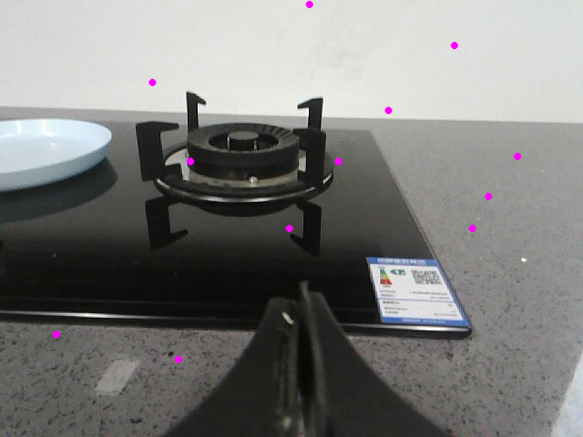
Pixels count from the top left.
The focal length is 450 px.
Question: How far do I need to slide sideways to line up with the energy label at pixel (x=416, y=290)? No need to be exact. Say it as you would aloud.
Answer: right seventy-one millimetres

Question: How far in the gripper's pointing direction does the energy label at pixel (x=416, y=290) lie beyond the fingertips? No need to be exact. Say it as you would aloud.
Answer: one hundred thirty-two millimetres

